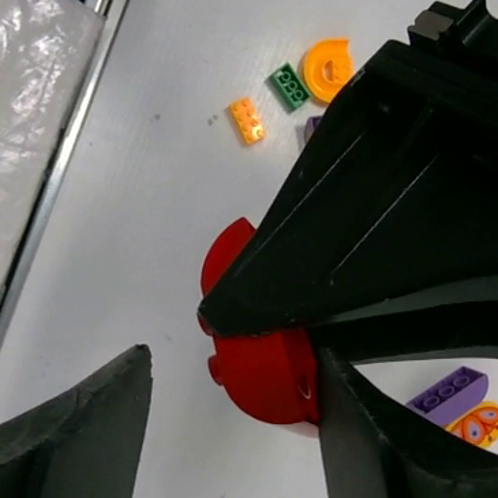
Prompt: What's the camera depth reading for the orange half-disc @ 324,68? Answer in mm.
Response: about 409 mm

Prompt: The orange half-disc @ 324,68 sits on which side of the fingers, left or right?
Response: right

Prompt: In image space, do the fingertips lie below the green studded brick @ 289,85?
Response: yes

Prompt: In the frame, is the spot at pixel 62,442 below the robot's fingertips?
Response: yes

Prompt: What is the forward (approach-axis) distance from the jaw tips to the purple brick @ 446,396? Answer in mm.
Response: about 136 mm

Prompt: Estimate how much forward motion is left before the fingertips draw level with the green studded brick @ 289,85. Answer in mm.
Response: about 296 mm

